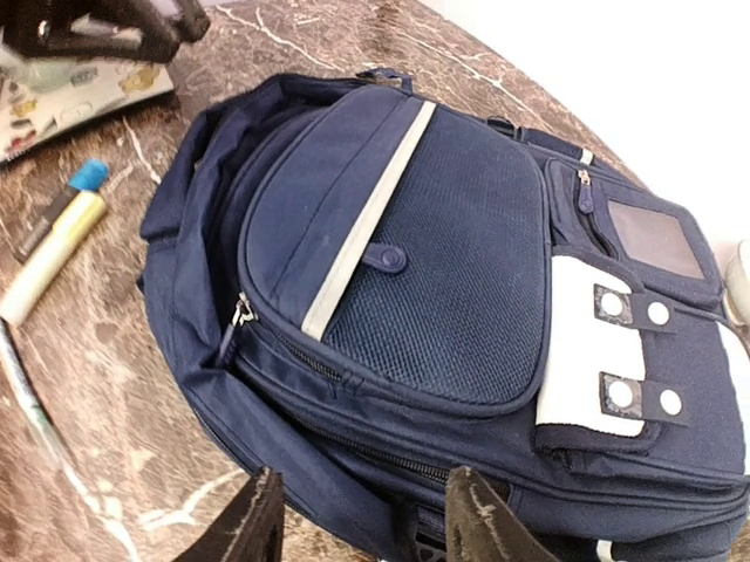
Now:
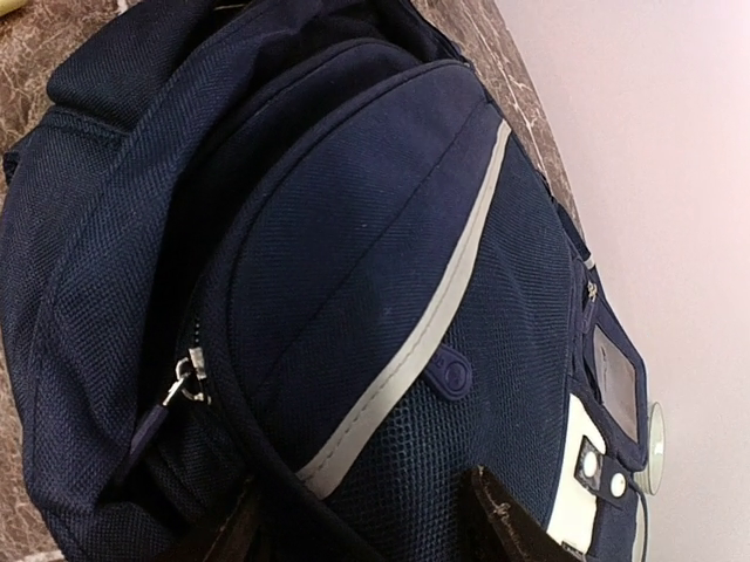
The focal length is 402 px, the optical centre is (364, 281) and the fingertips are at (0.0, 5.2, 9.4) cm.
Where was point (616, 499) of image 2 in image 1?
[663, 326]
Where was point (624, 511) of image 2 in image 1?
[680, 334]
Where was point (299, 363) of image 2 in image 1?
[288, 281]
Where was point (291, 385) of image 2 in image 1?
[286, 291]
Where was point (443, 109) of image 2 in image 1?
[353, 125]
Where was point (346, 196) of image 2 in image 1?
[291, 199]
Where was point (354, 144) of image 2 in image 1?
[288, 174]
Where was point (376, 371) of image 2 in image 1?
[327, 270]
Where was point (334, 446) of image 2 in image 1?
[315, 311]
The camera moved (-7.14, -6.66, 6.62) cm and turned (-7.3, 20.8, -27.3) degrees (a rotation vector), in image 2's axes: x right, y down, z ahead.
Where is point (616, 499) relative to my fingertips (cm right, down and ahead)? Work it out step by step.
Match in image 1: (663, 326)
Lens distortion: too large to triangulate
Depth ≈ 18.3 cm
Right of the camera ≈ 15.1 cm
Down from the camera ≈ 13.0 cm
Offset = (right, down, depth) - fingertips = (15.1, 13.0, 18.3) - (0.0, 5.2, 9.4) = (15.1, 7.8, 8.9) cm
Is that point where the fingertips would close? no
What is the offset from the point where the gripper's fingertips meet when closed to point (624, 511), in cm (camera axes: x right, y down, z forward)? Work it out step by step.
Match in image 1: (680, 334)
Lens distortion: too large to triangulate
Depth ≈ 18.9 cm
Right of the camera ≈ 16.5 cm
Down from the camera ≈ 14.6 cm
Offset = (right, down, depth) - fingertips = (16.5, 14.6, 18.9) - (0.0, 5.2, 9.4) = (16.5, 9.4, 9.5) cm
Is that point where the fingertips would close? no
